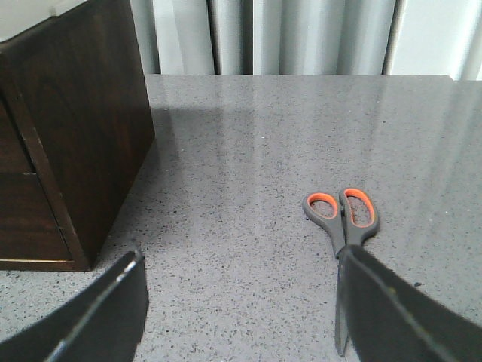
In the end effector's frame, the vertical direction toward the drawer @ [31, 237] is down.
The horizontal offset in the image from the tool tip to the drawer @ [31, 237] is 18.1 cm left.
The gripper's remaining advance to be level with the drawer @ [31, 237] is 18.4 cm.
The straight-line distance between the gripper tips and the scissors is 27.5 cm.
